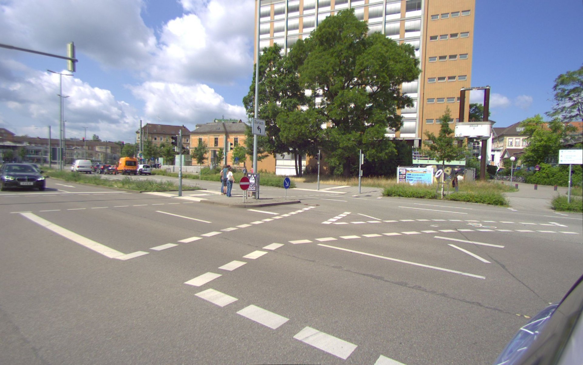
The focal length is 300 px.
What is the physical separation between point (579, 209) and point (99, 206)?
912 inches

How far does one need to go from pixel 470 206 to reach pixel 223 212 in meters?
13.9

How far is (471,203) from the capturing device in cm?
1852

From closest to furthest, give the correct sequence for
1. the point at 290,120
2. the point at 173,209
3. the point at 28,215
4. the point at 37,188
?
the point at 28,215
the point at 173,209
the point at 37,188
the point at 290,120

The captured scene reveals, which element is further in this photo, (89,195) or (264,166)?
(264,166)

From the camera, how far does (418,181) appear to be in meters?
28.5

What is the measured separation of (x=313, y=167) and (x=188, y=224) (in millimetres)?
42877

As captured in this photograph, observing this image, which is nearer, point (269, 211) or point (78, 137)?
point (269, 211)

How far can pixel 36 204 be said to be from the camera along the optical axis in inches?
418

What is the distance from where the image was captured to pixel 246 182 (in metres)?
13.1

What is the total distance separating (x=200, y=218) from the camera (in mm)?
8830

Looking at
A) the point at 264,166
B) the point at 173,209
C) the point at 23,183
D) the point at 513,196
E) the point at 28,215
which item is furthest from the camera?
the point at 264,166

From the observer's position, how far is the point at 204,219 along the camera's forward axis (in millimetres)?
8726

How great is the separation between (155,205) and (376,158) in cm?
3246

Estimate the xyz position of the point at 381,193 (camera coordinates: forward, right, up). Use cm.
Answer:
(2396, 750, -108)

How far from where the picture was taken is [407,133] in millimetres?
56664

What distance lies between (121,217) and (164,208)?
2.21 m

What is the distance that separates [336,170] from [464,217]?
111 ft

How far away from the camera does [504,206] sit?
1796 centimetres

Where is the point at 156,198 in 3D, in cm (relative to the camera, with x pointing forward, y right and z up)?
(1423, -620, -88)

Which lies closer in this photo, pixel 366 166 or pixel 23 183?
pixel 23 183

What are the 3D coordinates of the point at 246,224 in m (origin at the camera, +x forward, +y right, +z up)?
(8.22, -1.13, -1.19)

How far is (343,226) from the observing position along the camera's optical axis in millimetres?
8529
